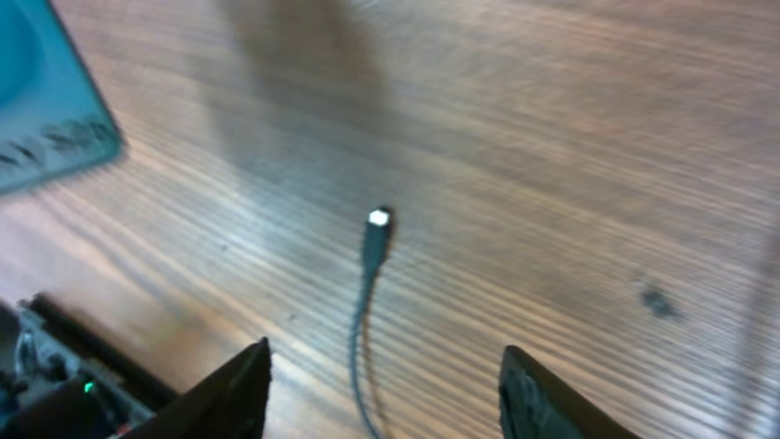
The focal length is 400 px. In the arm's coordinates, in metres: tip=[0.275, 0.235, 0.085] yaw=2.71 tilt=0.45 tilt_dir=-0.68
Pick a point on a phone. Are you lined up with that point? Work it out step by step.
Phone: at (61, 138)
Going straight down, the gripper lands at: (477, 235)
Error right in the image ≈ -0.127 m
Error up in the image ≈ 0.046 m
Image right, in the arm's axes = (cos(yaw), sin(yaw)) = (cos(2.71), sin(2.71)) = (-0.908, 0.418)
Image up, in the arm's axes = (-sin(yaw), cos(yaw)) = (-0.418, -0.908)
Move = error right × image right + error up × image up = -0.127 × (-0.908, 0.418) + 0.046 × (-0.418, -0.908) = (0.096, -0.095) m
Target = tip + move = (0.275, 0.235) + (0.096, -0.095) = (0.371, 0.140) m
Length of the move = √(0.096² + (-0.095)²) = 0.135 m
Lined up (within 0.02 m)? 0.135 ≥ 0.02, so no
